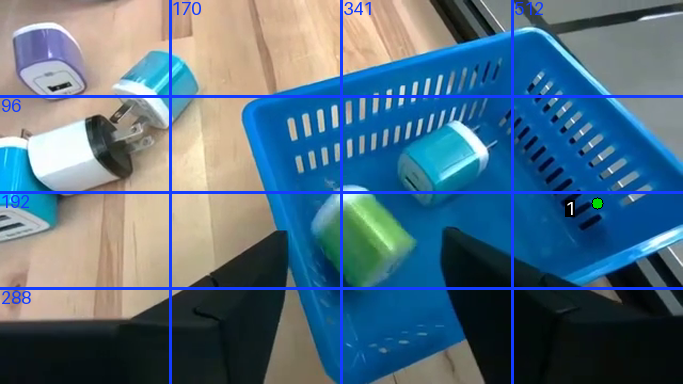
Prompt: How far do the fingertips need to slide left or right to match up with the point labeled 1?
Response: Right by 109 millimeters

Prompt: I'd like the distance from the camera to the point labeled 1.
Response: 159 millimeters

